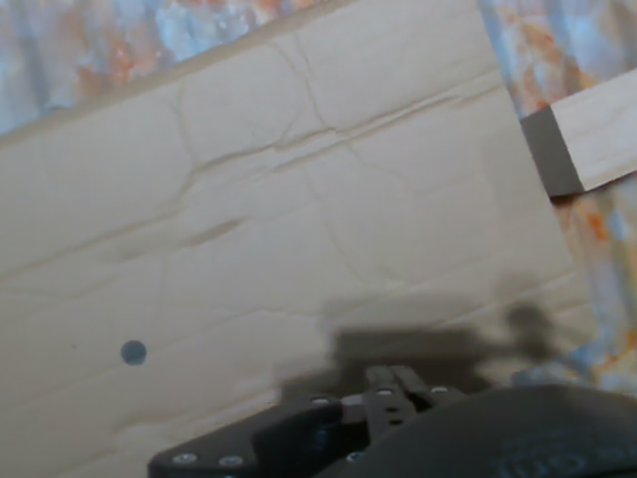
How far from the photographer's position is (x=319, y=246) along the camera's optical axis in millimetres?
422

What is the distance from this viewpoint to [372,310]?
423 millimetres

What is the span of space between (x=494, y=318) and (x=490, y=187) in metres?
0.091

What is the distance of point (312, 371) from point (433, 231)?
12.9cm

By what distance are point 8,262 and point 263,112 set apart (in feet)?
0.679

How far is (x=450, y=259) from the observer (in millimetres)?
425

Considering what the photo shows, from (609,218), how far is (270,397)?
272mm

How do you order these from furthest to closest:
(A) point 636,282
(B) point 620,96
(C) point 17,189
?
(A) point 636,282 → (C) point 17,189 → (B) point 620,96

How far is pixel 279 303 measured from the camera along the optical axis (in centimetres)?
42.1

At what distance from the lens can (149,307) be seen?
0.417 meters

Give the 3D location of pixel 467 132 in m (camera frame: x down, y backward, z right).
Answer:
(-0.074, -0.424, 0.104)

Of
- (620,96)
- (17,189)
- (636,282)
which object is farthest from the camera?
(636,282)

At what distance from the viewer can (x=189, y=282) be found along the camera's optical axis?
41.8 cm

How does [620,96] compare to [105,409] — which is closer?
[620,96]

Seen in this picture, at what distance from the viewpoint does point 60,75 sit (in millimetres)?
419

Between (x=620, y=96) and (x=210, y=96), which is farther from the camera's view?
(x=210, y=96)

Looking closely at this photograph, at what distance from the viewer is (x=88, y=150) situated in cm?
41.4

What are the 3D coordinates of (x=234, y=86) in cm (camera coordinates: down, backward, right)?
(-10.6, -41.8, -5.9)

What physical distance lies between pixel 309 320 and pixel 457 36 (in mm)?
221

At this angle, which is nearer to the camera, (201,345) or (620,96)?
(620,96)

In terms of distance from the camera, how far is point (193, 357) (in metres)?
0.418

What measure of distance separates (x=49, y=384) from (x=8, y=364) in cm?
3.2

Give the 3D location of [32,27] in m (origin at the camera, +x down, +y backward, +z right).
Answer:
(-0.150, -0.417, -0.202)
